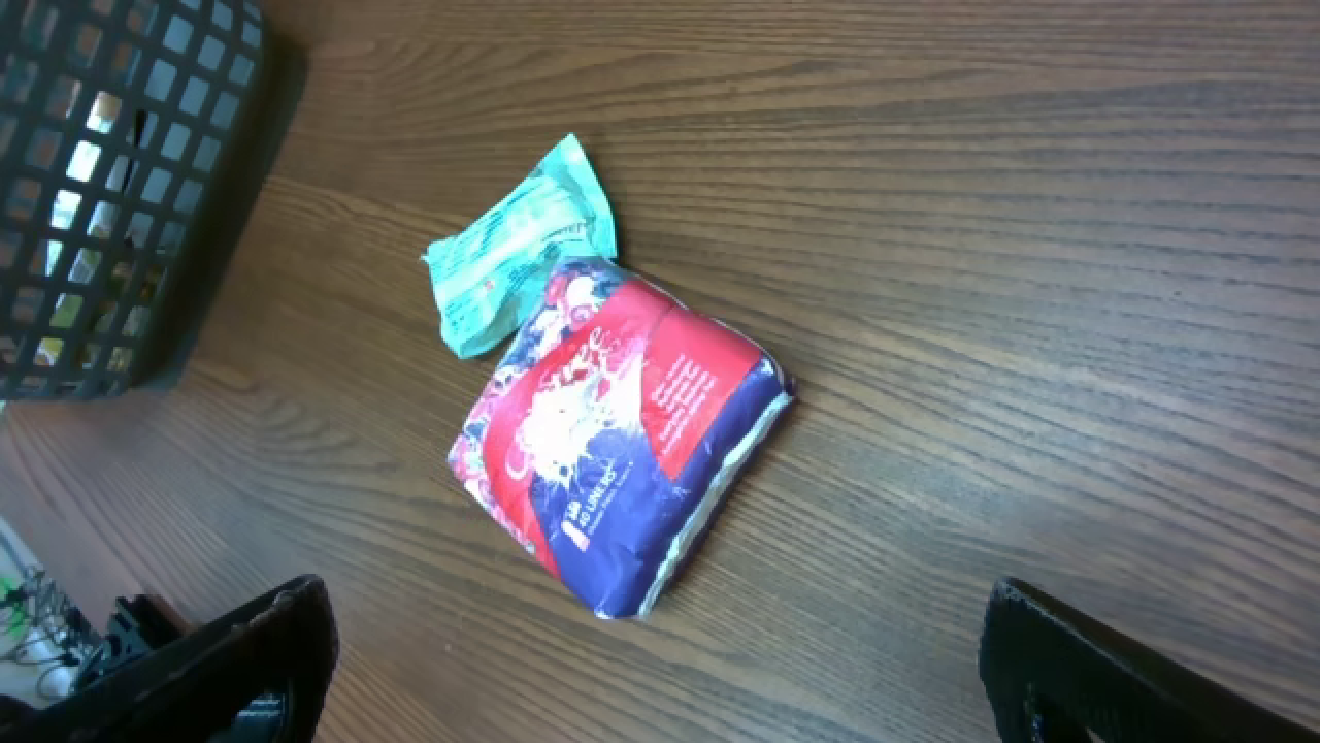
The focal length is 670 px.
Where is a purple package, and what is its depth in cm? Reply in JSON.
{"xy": [634, 401], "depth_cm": 28.4}
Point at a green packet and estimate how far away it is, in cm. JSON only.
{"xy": [547, 225], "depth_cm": 35.8}
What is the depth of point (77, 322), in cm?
50.2
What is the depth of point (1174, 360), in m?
0.24
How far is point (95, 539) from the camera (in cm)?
61.4
